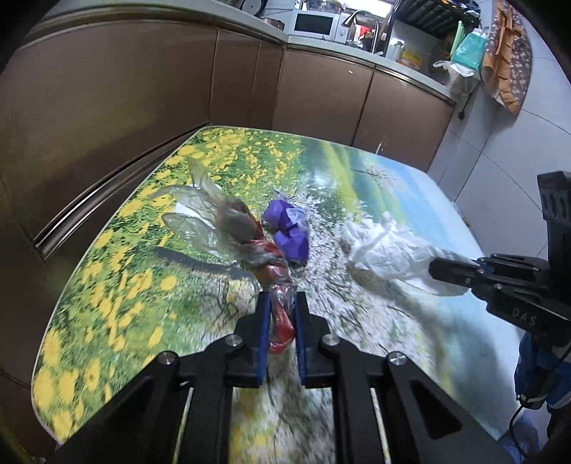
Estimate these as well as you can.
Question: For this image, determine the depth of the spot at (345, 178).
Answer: 0.347 m

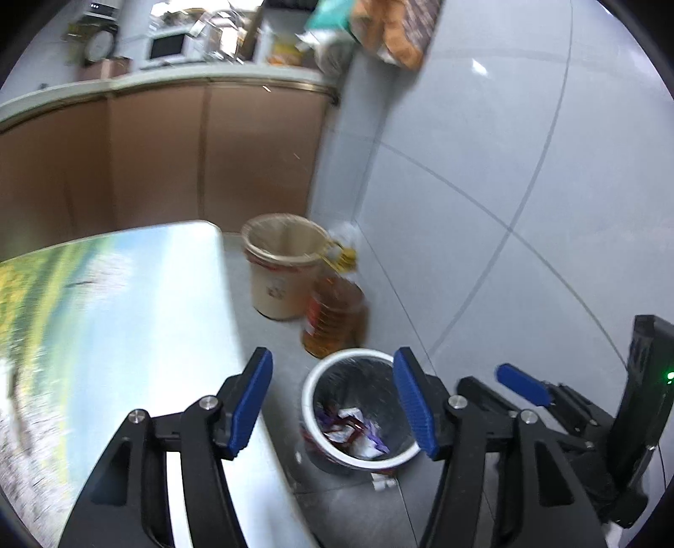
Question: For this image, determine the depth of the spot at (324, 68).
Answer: 0.625 m

